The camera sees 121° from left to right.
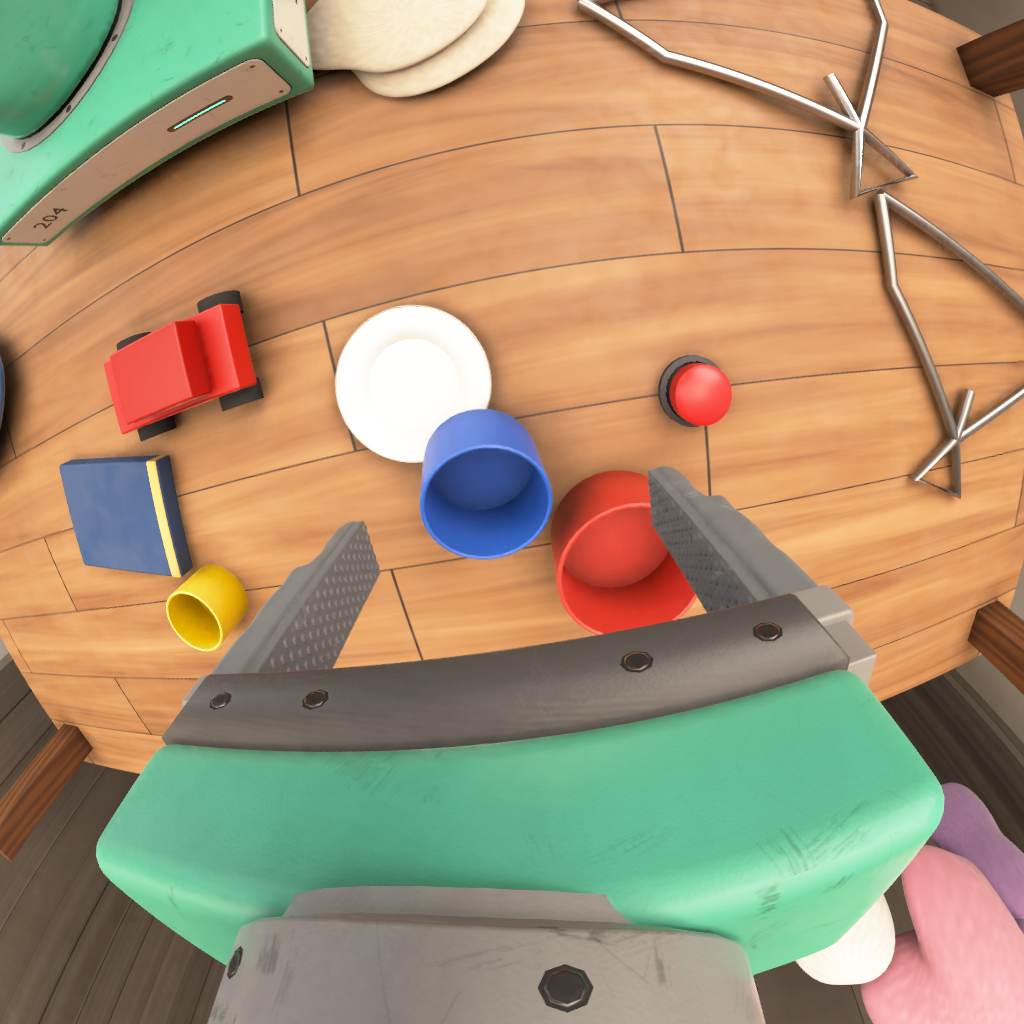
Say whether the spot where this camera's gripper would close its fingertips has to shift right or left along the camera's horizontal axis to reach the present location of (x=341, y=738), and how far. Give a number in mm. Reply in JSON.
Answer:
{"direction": "left", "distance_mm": 23}

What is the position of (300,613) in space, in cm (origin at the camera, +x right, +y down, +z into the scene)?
(-5.9, 2.8, 12.4)

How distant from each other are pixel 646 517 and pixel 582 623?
3.92 inches

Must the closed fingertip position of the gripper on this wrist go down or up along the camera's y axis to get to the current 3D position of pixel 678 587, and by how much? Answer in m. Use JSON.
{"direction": "down", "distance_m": 0.050}

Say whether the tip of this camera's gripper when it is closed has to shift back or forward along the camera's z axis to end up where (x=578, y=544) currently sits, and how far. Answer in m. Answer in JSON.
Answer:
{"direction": "forward", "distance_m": 0.183}

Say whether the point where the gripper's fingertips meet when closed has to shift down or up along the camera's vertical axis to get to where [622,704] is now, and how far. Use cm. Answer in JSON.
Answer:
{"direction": "down", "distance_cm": 2.1}

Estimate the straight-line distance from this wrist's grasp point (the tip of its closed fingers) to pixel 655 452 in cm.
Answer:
19.8

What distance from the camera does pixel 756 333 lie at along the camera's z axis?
31.0cm

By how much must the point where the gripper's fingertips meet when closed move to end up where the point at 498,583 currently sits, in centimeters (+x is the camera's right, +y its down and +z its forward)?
(-0.9, 5.3, 20.0)

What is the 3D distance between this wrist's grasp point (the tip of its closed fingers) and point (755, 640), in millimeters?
128

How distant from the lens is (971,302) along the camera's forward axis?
0.281 metres

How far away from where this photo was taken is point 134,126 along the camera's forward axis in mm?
170

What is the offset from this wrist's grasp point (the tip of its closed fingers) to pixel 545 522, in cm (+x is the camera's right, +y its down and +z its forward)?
(2.2, 0.2, 11.5)

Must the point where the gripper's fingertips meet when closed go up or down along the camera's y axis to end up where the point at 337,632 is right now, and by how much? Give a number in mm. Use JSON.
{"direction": "down", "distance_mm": 34}

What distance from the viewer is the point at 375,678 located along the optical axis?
0.241 ft

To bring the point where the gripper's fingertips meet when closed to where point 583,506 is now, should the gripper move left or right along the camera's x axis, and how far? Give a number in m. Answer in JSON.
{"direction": "right", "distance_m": 0.048}

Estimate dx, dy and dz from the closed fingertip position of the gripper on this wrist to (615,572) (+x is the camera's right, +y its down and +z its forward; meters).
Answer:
(0.084, 0.043, 0.192)

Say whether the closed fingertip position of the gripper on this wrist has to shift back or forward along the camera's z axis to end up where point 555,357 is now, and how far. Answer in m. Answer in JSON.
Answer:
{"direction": "forward", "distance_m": 0.136}

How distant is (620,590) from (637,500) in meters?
0.112

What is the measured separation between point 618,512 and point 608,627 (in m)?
0.087
